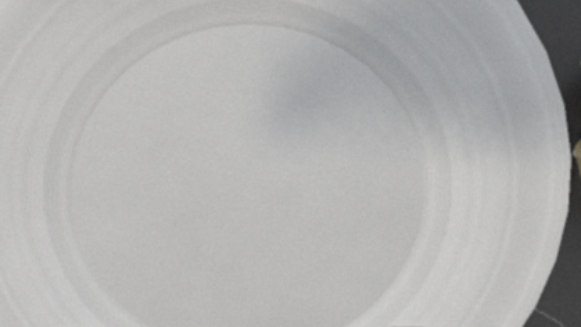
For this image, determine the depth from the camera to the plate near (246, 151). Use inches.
10.6 in.
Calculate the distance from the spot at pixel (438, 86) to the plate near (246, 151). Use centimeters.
8.3 cm.
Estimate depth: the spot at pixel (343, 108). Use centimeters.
26.6 cm.
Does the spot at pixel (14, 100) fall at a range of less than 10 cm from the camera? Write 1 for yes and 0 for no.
0
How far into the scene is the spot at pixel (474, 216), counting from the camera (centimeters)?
28.0 cm.
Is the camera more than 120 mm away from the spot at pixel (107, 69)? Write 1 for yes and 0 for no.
1
